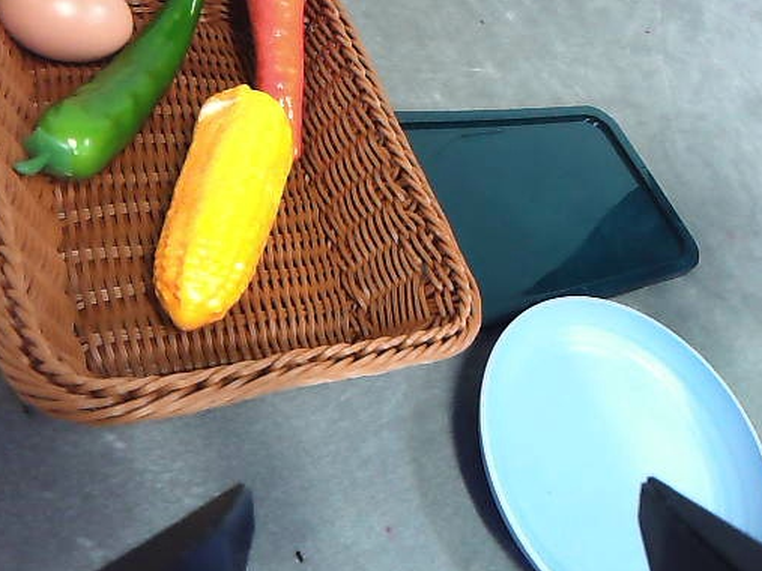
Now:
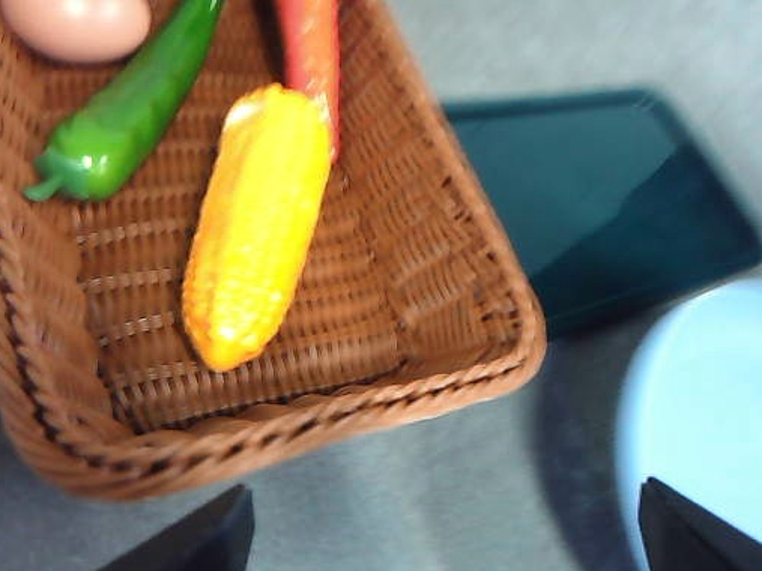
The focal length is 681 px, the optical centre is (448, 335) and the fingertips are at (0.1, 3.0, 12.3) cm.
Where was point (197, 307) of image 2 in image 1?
[168, 271]
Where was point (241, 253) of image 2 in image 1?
[209, 225]
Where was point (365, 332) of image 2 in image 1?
[321, 310]
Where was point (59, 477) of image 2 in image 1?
[39, 400]
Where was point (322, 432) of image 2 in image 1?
[276, 378]
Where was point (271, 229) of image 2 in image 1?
[237, 206]
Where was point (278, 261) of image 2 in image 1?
[242, 235]
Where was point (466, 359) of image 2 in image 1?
[410, 330]
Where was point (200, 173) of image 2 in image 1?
[174, 163]
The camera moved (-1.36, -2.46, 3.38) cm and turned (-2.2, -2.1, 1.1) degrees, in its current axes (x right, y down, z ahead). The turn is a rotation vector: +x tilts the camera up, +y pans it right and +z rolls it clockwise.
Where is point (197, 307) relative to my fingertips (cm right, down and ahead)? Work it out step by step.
In image 1: (168, 271)
Lens distortion: small
Without the rotation = (168, 271) rotated by (2.2, 2.1, -1.1) degrees = (194, 251)
Parallax in y = 251 − 307 = -56 px
Pixels from centre = 251 − 335 = -84 px
Depth = (focal length × move down − pixels from centre × move ahead) / parallax = (681 × (-2.46) − (-84) × 3.38) / (-56) = (-1675.26 − (-283.92)) / (-56) = -1391.34 / (-56) = 24.8 cm
Right of the camera = (x − centre x) × depth / focal length = (197 − 448) × 24.8 / 681 = -9.1 cm
Down from the camera = (y − centre y) × depth / focal length = (307 − 335) × 24.8 / 681 = -1.0 cm
From the fingertips = (right, down, depth) − fingertips = (-9.1, -1.0, 24.8) − (0.1, 3.0, 12.3) = (-9.2, -4.0, 12.5) cm
Would the fingertips close on that exact spot? no
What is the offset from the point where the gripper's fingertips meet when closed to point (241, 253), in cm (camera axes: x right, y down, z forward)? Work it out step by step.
In image 1: (209, 225)
Lens distortion: small
Without the rotation = (209, 225) rotated by (2.2, 2.1, -1.1) degrees = (233, 204)
Parallax in y = 204 − 253 = -49 px
Pixels from centre = 204 − 335 = -131 px
Depth = (focal length × move down − pixels from centre × move ahead) / parallax = (681 × (-2.46) − (-131) × 3.38) / (-49) = (-1675.26 − (-442.78)) / (-49) = -1232.48 / (-49) = 25.2 cm
Right of the camera = (x − centre x) × depth / focal length = (241 − 448) × 25.2 / 681 = -7.7 cm
Down from the camera = (y − centre y) × depth / focal length = (253 − 335) × 25.2 / 681 = -3.0 cm
From the fingertips = (right, down, depth) − fingertips = (-7.7, -3.0, 25.2) − (0.1, 3.0, 12.3) = (-7.8, -6.0, 12.9) cm
Would the fingertips close on that exact spot? no
